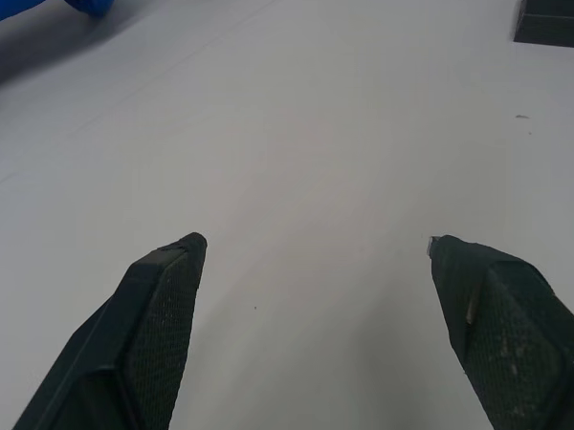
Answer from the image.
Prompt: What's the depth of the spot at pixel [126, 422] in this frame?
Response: Roughly 6.1 cm.

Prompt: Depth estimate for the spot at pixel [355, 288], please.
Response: The depth is 14.9 cm.

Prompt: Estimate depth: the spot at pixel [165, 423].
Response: It's about 7.1 cm away.

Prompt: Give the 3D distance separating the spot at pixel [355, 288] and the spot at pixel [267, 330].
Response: 3.8 cm

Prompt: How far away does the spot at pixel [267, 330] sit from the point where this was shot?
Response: It's 13.9 cm away.

